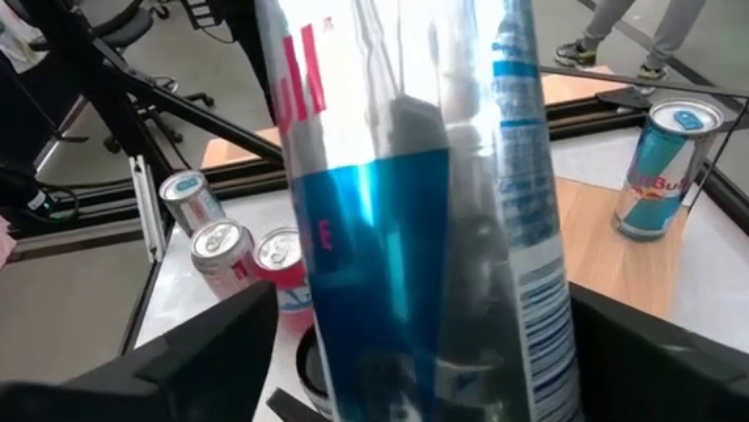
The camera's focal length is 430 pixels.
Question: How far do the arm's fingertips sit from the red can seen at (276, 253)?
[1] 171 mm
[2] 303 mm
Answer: 2

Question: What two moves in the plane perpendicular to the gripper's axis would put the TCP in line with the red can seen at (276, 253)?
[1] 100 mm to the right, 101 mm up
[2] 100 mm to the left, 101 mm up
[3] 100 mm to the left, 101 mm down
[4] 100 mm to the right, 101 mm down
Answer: 3

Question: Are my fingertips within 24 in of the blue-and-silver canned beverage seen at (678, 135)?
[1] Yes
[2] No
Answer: 1

